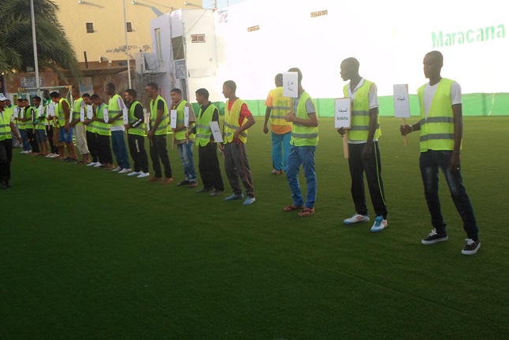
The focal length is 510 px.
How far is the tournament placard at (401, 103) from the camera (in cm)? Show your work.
Endpoints: (400, 83), (402, 118)
Physical size ≈ 30.8 cm
Size in the image = √((402 - 400)² + (118 - 83)²) = 35 px
Depth = focal length × physical size / size in the image = 510 × 30.8 / 35 = 448.8 cm
